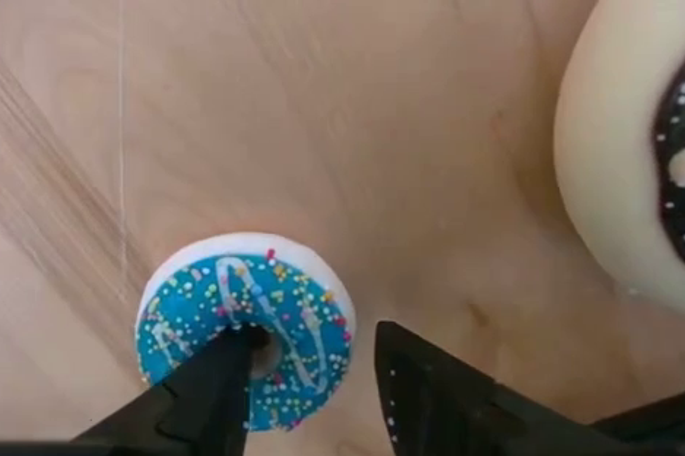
[request] If the robot picked up the dark brown donut at (666, 152) and carried it over to the small blue donut at (303, 319), would it move up or down in the image?
[reply] Down
[request] I'm trying to figure out the layout here. Is the dark brown donut at (666, 152) on the left or the right of the small blue donut at (303, 319) in the photo?
[reply] Right
